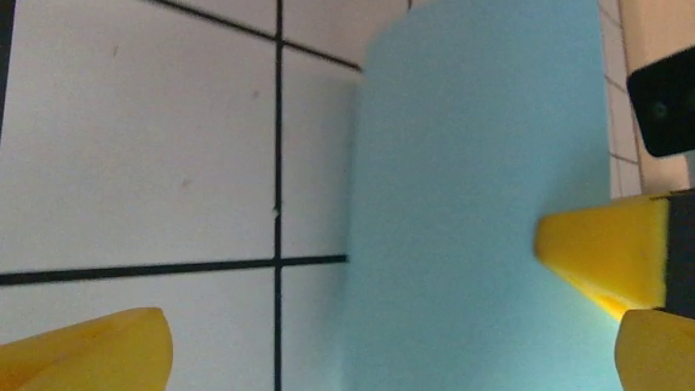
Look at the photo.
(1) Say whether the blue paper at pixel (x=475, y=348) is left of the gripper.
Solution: No
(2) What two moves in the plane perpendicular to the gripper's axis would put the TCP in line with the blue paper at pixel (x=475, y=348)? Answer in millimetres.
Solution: Right: 29 millimetres, down: 58 millimetres
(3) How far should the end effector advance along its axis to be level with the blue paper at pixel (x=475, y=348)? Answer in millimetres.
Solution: 48 millimetres
